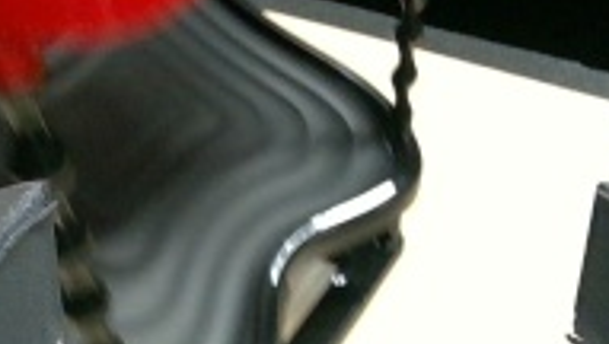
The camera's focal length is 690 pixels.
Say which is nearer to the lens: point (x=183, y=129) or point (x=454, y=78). point (x=183, y=129)
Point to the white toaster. I can't spot any white toaster.
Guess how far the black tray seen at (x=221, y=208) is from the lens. 14.5 inches
